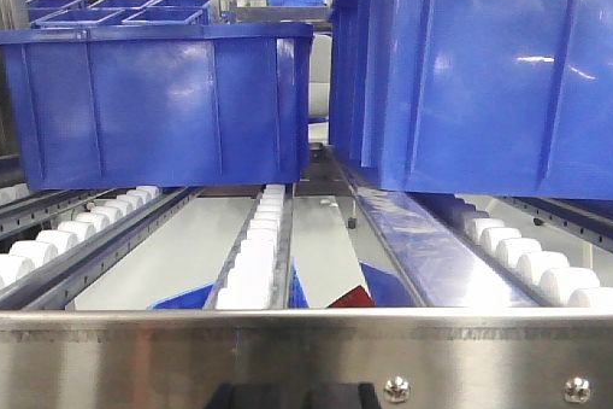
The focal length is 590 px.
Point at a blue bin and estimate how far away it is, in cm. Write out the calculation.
Pixel: (170, 104)
Opposite edges: (14, 109), (308, 102)
Apparent span = √((308 - 14)² + (109 - 102)²) = 294 px
Physical span ≈ 32.4 cm
Depth = focal length × physical span / apparent span = 590 × 32.4 / 294 = 65.0 cm
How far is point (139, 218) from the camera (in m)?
0.582
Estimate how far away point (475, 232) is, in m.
0.427
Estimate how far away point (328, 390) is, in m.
0.103
